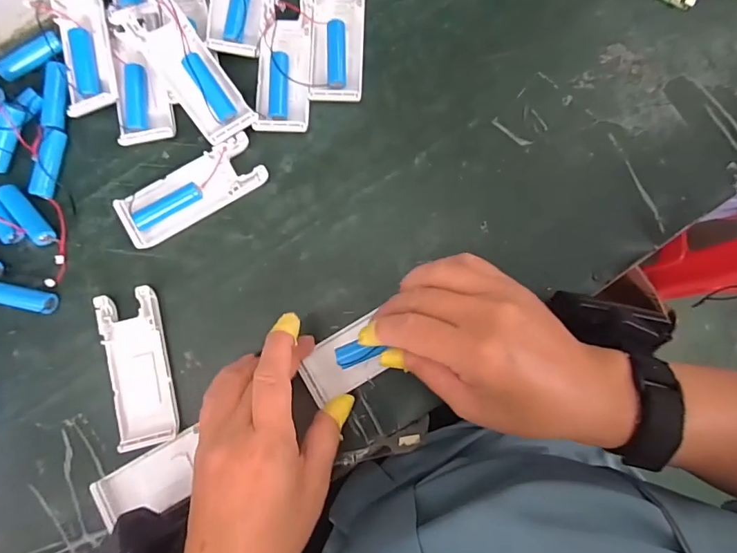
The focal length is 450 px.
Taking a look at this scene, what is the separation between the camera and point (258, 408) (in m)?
0.251

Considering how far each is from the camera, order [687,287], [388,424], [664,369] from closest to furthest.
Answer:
[664,369], [388,424], [687,287]

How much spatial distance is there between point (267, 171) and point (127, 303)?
14.1 centimetres

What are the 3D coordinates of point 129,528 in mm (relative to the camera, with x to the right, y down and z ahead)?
(-135, 142, 263)

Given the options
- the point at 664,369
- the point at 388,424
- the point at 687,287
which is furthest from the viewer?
the point at 687,287

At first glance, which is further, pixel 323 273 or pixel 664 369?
pixel 323 273

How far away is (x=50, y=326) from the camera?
32.9 cm

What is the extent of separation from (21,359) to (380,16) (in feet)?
1.196

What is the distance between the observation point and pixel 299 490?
10.00 inches

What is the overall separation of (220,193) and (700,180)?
355 millimetres

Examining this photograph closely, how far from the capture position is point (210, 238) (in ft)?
1.091

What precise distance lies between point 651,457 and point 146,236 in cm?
34.6

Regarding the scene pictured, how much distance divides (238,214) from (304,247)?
5.7 centimetres

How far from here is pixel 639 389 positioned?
0.788 feet

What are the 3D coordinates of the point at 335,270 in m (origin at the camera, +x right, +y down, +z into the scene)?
(-0.024, -0.005, 0.328)

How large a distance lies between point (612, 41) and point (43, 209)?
444mm

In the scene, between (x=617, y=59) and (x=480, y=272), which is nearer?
(x=480, y=272)

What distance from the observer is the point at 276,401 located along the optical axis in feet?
0.825

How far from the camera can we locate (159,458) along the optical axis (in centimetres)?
30.9

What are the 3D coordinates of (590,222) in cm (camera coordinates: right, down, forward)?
(16.5, -4.0, 32.7)

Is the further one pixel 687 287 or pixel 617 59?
pixel 687 287

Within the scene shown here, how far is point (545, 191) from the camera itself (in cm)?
33.0

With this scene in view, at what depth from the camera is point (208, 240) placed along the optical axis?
33.3cm
